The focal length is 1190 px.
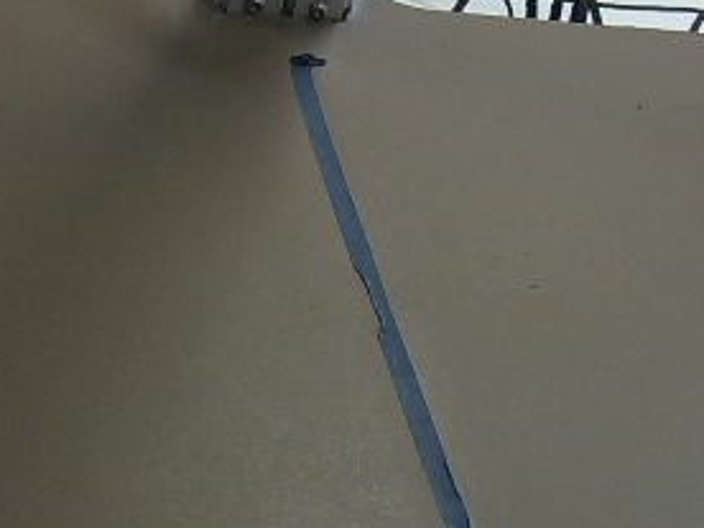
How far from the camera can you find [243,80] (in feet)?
1.886

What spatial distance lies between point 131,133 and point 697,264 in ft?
0.859

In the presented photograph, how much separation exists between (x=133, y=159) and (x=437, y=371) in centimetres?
16.0

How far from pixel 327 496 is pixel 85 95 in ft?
0.754

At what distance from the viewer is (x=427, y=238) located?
518mm

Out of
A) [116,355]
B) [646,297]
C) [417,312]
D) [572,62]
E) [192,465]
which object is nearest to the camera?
[192,465]

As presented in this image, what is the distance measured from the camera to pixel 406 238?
0.515 meters

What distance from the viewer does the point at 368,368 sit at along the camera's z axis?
1.485ft

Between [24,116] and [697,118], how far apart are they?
0.347 metres

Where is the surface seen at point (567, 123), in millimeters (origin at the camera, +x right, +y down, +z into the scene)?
(110, -71, 612)

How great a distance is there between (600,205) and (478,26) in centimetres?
14.7

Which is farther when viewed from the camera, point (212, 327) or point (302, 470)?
point (212, 327)

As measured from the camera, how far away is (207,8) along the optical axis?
23.99 inches

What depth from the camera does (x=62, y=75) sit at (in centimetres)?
54.5

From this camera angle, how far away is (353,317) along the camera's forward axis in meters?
0.471

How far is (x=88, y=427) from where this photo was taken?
1.326 ft

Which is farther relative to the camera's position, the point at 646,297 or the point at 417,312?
the point at 646,297

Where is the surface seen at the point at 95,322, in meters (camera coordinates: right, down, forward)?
(-0.093, 0.022, 0.441)

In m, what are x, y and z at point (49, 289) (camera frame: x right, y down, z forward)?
(-0.111, 0.010, 0.448)

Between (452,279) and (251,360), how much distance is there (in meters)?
0.104

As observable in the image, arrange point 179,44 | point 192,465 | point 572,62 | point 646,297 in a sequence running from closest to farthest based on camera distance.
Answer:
point 192,465 → point 646,297 → point 179,44 → point 572,62

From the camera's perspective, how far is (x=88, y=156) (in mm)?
508

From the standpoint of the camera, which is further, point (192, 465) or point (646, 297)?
point (646, 297)
